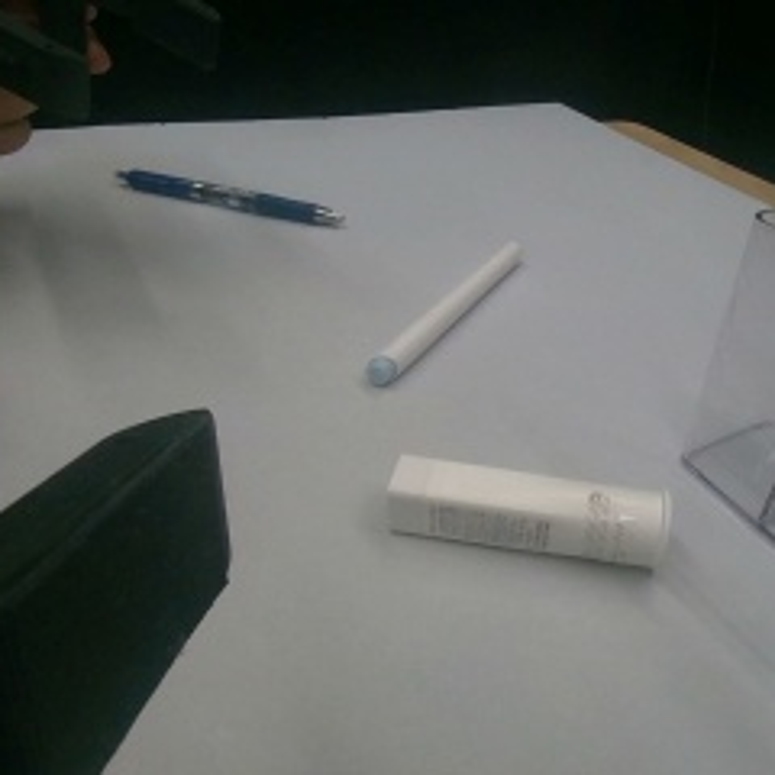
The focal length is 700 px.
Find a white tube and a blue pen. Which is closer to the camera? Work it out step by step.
White tube: at (453, 502), depth ≈ 21.9 cm
Blue pen: at (201, 192), depth ≈ 43.0 cm
Comparison: 21.9 < 43.0
Answer: white tube
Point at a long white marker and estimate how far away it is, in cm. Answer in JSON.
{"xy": [431, 327], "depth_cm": 32.0}
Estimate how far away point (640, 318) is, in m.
0.369
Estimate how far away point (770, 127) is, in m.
1.487
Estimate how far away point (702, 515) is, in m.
0.253
